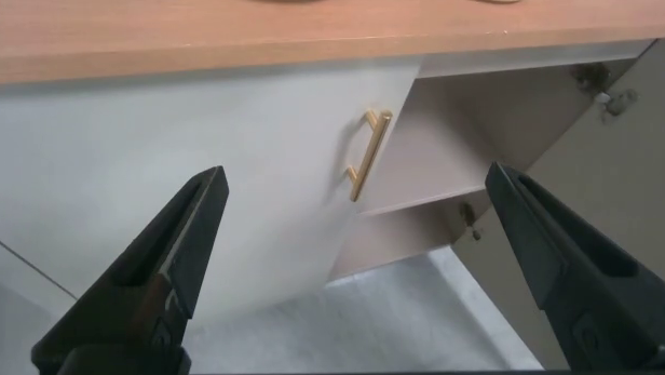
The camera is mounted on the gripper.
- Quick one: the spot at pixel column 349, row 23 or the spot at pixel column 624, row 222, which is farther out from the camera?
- The spot at pixel column 624, row 222
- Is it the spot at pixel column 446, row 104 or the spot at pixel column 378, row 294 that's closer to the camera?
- The spot at pixel column 446, row 104
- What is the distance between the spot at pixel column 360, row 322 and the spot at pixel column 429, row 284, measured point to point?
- 219 mm
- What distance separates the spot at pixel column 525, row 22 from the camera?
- 320 mm
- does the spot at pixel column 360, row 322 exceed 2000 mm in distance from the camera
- No
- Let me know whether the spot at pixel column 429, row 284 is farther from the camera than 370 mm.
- Yes
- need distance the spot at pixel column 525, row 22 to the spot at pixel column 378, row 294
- 702 mm
